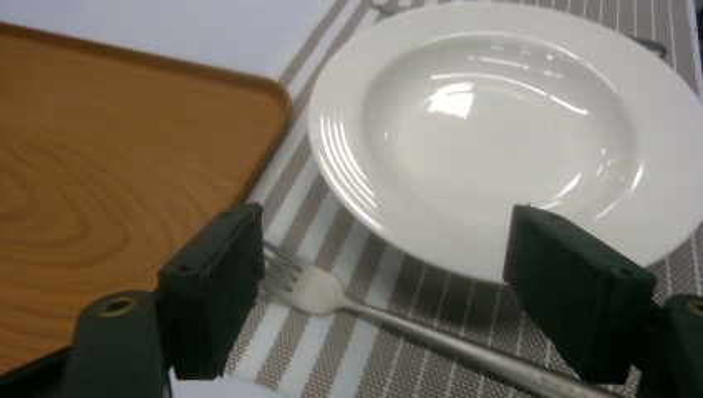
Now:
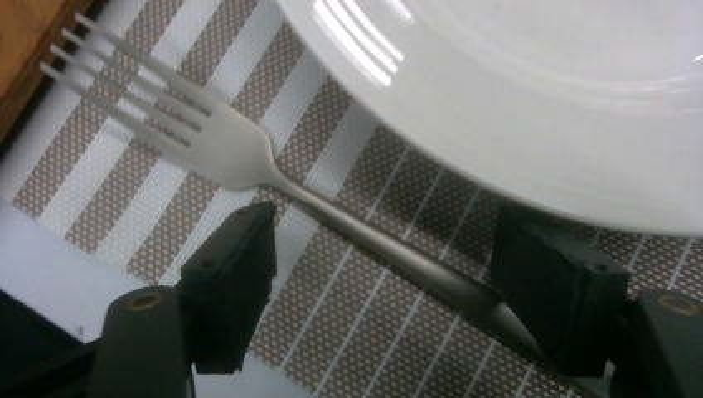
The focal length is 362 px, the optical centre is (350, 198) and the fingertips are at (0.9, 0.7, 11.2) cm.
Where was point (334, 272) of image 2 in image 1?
[394, 358]
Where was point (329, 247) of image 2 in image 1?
[388, 343]
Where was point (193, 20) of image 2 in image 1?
[283, 221]
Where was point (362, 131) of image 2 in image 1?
[395, 264]
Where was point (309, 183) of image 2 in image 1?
[367, 302]
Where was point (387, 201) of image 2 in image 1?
[418, 307]
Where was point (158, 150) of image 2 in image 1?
[270, 297]
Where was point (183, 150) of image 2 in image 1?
[288, 294]
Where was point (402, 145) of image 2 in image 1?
[421, 265]
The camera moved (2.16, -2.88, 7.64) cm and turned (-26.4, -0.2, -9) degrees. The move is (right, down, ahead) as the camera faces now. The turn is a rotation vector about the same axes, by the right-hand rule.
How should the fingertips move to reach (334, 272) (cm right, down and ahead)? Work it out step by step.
Match in image 1: (394, 358)
Lens distortion: small
Corrected for the turn = (394, 358) rotated by (26.4, 0.2, 9) degrees = (381, 187)
Parallax in y = 187 - 272 = -85 px
Pixels from centre = 187 - 198 = -11 px
Depth = (focal length * move down - pixels from centre * move ahead) / parallax = (362 * (-2.88) - (-11) * 7.64) / (-85) = (-1042.56 - (-84.04)) / (-85) = -958.52 / (-85) = 11.3 cm
Right of the camera = (x - centre x) * depth / focal length = (334 - 350) * 11.3 / 362 = -0.5 cm
Down from the camera = (y - centre y) * depth / focal length = (272 - 198) * 11.3 / 362 = 2.3 cm
From the fingertips = (right, down, depth) - fingertips = (-0.5, 2.3, 11.3) - (0.9, 0.7, 11.2) = (-1.4, 1.6, 0.1) cm
If I closed now, would that point be between the fingertips? maybe
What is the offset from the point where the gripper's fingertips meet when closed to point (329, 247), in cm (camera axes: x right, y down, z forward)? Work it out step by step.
Match in image 1: (388, 343)
Lens distortion: small
Corrected for the turn = (388, 343) rotated by (26.4, 0.2, 9) degrees = (378, 174)
Parallax in y = 174 - 247 = -73 px
Pixels from centre = 174 - 198 = -24 px
Depth = (focal length * move down - pixels from centre * move ahead) / parallax = (362 * (-2.88) - (-24) * 7.64) / (-73) = (-1042.56 - (-183.36)) / (-73) = -859.2 / (-73) = 11.8 cm
Right of the camera = (x - centre x) * depth / focal length = (329 - 350) * 11.8 / 362 = -0.7 cm
Down from the camera = (y - centre y) * depth / focal length = (247 - 198) * 11.8 / 362 = 1.6 cm
From the fingertips = (right, down, depth) - fingertips = (-0.7, 1.6, 11.8) - (0.9, 0.7, 11.2) = (-1.6, 0.9, 0.6) cm
If I closed now, would that point be between the fingertips? maybe
